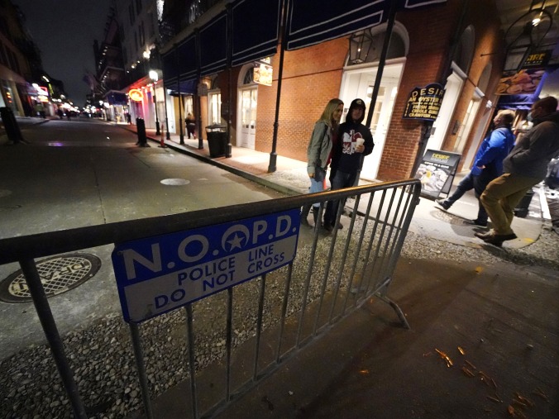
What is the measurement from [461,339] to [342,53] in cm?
832

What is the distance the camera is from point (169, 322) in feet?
6.81

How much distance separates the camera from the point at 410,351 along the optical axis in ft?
6.70

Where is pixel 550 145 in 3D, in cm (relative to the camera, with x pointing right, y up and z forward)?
(378, 90, 338)

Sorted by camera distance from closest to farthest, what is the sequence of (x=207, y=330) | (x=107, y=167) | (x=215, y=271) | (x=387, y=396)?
(x=215, y=271)
(x=387, y=396)
(x=207, y=330)
(x=107, y=167)

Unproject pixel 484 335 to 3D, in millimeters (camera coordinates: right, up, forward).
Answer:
(1921, -1178, 2251)

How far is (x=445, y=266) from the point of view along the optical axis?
10.8 feet

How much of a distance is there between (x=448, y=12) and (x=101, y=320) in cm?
872

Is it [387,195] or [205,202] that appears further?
[387,195]

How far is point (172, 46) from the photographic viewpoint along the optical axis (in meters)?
14.5

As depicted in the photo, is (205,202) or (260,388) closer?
(260,388)

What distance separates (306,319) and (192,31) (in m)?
15.2

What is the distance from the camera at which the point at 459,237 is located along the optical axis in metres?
4.18

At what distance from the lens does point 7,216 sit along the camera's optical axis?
12.1ft

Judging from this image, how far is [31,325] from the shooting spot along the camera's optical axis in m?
1.94

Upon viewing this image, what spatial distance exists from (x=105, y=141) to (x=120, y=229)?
16858mm

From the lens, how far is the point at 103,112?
67.6 metres

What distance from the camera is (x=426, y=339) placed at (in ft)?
7.13

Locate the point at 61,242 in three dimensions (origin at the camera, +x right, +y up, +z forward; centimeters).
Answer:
(-66, -10, 70)

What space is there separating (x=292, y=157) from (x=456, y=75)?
5849 millimetres

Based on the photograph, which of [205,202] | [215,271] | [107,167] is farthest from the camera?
[107,167]

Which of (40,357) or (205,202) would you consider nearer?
(40,357)

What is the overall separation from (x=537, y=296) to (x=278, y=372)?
10.5 ft
